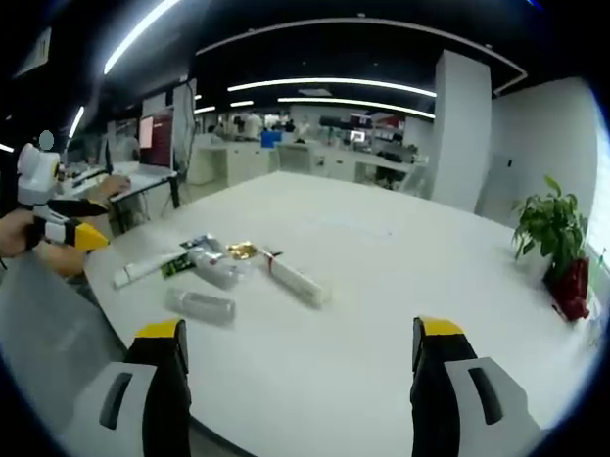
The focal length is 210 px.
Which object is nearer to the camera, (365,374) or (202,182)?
(365,374)

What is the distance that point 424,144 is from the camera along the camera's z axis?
4.647 m

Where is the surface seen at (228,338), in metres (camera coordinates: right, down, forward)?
(-0.109, 0.159, 0.256)

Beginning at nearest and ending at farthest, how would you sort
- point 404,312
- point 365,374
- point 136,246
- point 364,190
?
1. point 365,374
2. point 404,312
3. point 136,246
4. point 364,190

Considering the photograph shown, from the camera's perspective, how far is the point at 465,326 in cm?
27.0

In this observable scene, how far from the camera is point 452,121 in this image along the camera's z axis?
1.879 m

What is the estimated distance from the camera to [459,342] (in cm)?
6.4

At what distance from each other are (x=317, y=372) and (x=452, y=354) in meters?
0.215

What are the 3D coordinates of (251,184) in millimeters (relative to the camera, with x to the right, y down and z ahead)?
(-266, -220, 994)

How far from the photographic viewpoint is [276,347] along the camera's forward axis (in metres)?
0.253

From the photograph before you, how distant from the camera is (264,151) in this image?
2.676 metres

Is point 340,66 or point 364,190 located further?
point 340,66

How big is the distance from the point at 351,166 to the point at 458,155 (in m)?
1.487

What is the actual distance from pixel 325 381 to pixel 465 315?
306 mm

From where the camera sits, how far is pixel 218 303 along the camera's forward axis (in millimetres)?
277

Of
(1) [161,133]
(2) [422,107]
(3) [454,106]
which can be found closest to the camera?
(1) [161,133]

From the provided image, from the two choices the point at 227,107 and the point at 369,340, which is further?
the point at 227,107

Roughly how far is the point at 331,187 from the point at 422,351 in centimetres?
100.0

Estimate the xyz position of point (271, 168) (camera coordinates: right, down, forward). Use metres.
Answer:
(-0.456, -0.825, 2.761)

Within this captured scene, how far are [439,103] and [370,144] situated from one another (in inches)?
102.80

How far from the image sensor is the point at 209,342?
24.3cm

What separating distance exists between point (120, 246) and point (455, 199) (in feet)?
10.454

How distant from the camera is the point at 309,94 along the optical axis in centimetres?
482.1
